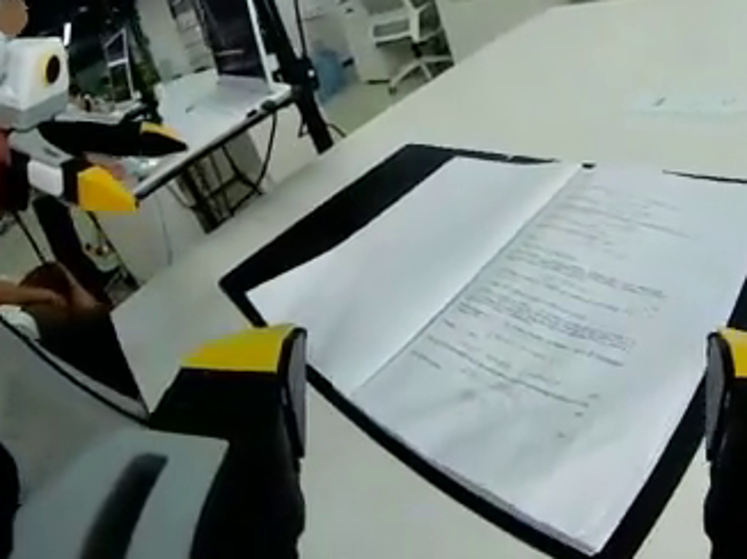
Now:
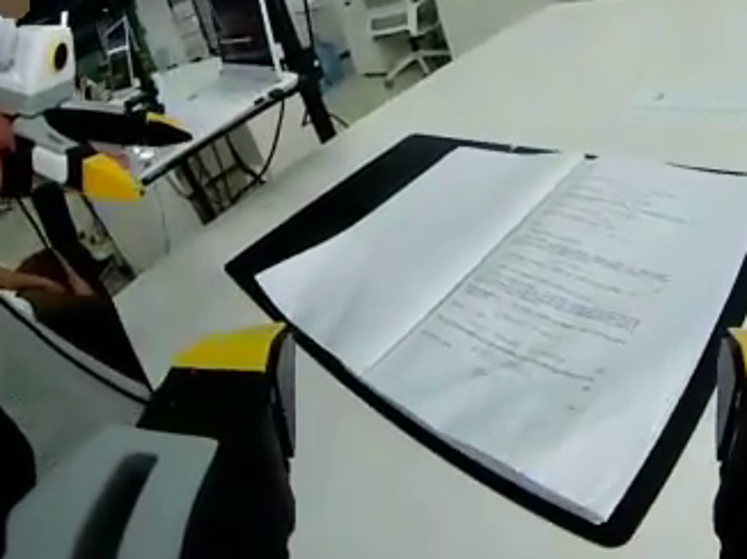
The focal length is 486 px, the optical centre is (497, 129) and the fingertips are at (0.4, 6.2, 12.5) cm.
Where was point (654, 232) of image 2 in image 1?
[652, 245]
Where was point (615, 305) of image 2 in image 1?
[610, 324]
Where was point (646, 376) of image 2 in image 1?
[643, 400]
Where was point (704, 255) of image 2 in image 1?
[705, 269]
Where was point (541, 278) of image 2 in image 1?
[534, 295]
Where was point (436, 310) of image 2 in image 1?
[426, 329]
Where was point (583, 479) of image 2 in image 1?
[575, 510]
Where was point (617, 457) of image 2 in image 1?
[611, 486]
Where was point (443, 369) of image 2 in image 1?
[432, 392]
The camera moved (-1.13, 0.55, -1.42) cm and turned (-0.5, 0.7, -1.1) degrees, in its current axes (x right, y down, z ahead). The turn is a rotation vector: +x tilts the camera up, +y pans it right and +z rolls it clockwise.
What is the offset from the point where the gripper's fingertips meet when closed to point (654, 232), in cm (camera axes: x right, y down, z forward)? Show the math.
Match in image 1: (652, 245)
Lens distortion: too large to triangulate
Depth: about 35.0 cm
Right of the camera: about 11.9 cm
Down from the camera: about 7.8 cm
From the fingertips = (right, down, depth) - fingertips = (11.9, 7.8, 35.0) - (0.4, 6.2, 12.5) = (11.5, 1.6, 22.5) cm
Between the fingers? no
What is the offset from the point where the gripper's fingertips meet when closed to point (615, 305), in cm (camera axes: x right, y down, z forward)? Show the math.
Match in image 1: (610, 324)
Lens distortion: too large to triangulate
Depth: about 29.5 cm
Right of the camera: about 7.6 cm
Down from the camera: about 11.5 cm
From the fingertips = (right, down, depth) - fingertips = (7.6, 11.5, 29.5) - (0.4, 6.2, 12.5) = (7.2, 5.3, 17.0) cm
Between the fingers? no
